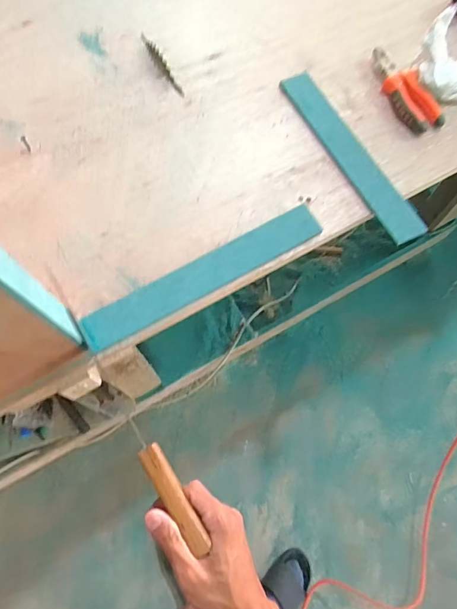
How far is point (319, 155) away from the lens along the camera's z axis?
64.8cm

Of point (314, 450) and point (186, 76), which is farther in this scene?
point (314, 450)

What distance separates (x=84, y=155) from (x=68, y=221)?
119mm

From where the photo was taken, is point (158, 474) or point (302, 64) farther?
point (302, 64)

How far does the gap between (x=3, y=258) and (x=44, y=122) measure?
44.0 cm

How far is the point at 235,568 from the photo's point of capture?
0.382 m

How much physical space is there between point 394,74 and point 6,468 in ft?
4.077

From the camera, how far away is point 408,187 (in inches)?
24.83

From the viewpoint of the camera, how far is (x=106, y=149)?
0.653 metres

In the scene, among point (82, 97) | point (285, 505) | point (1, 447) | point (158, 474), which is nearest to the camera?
point (158, 474)

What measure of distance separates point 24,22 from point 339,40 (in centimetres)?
56.4

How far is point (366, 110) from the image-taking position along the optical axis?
68.0 cm

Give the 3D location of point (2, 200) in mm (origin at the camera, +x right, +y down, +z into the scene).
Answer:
(-332, -153, 608)

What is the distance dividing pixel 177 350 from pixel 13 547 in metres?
0.722

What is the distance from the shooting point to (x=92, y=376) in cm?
67.1

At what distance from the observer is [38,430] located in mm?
1065

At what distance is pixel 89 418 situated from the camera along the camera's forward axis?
1082 millimetres

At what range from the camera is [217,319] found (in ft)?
3.852

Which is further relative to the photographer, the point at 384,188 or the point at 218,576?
the point at 384,188

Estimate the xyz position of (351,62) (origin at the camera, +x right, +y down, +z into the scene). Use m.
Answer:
(0.211, -0.417, 0.716)

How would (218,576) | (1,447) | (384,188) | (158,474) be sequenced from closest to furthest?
1. (218,576)
2. (158,474)
3. (384,188)
4. (1,447)

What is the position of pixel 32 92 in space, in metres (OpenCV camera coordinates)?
(-0.329, -0.355, 0.695)

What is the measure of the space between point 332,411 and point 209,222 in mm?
908
